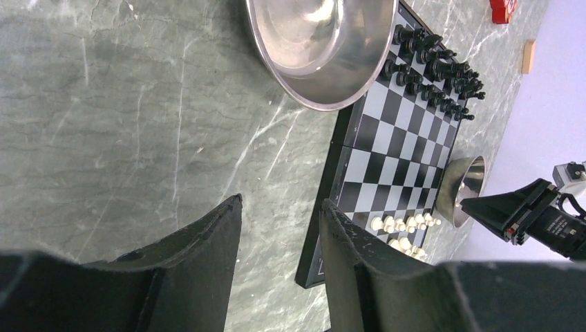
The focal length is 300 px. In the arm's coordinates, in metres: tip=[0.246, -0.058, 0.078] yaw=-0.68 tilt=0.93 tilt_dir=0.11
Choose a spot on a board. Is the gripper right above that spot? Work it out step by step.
Board: pixel (393, 138)
Spot straight below the gripper: (210, 171)
Gap right in the picture ~ 0.208 m
Gap up in the picture ~ -0.001 m
Picture right, in the arm's axes = (cos(yaw), sin(yaw)) = (cos(-0.68), sin(-0.68)) = (0.778, -0.629)
Picture up, in the arm's axes = (-sin(yaw), cos(yaw)) = (0.629, 0.778)
Move = gap right * picture right + gap up * picture up = 0.208 * (0.778, -0.629) + (-0.001) * (0.629, 0.778) = (0.161, -0.132) m
Goal = tip + move = (0.246, -0.058) + (0.161, -0.132) = (0.407, -0.190) m
Distance to move = sqrt(0.161**2 + (-0.132)**2) = 0.208 m
Lined up (within 0.02 m)? 0.208 >= 0.02, so no
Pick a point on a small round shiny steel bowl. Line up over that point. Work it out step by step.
Small round shiny steel bowl: pixel (322, 38)
Spot straight below the gripper: (210, 171)
Gap right in the picture ~ 0.098 m
Gap up in the picture ~ 0.091 m
Picture right, in the arm's axes = (cos(yaw), sin(yaw)) = (cos(-0.68), sin(-0.68)) = (0.778, -0.629)
Picture up, in the arm's axes = (-sin(yaw), cos(yaw)) = (0.629, 0.778)
Move = gap right * picture right + gap up * picture up = 0.098 * (0.778, -0.629) + 0.091 * (0.629, 0.778) = (0.133, 0.009) m
Goal = tip + move = (0.246, -0.058) + (0.133, 0.009) = (0.379, -0.049) m
Distance to move = sqrt(0.133**2 + 0.009**2) = 0.133 m
Lined up already (within 0.02 m)? 0.133 >= 0.02, so no
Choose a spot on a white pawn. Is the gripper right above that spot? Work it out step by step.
White pawn: pixel (377, 224)
Spot straight below the gripper: (210, 171)
Gap right in the picture ~ 0.196 m
Gap up in the picture ~ -0.099 m
Picture right, in the arm's axes = (cos(yaw), sin(yaw)) = (cos(-0.68), sin(-0.68)) = (0.778, -0.629)
Picture up, in the arm's axes = (-sin(yaw), cos(yaw)) = (0.629, 0.778)
Move = gap right * picture right + gap up * picture up = 0.196 * (0.778, -0.629) + (-0.099) * (0.629, 0.778) = (0.090, -0.200) m
Goal = tip + move = (0.246, -0.058) + (0.090, -0.200) = (0.336, -0.258) m
Distance to move = sqrt(0.090**2 + (-0.200)**2) = 0.219 m
Lined up (within 0.02 m)? 0.219 >= 0.02, so no
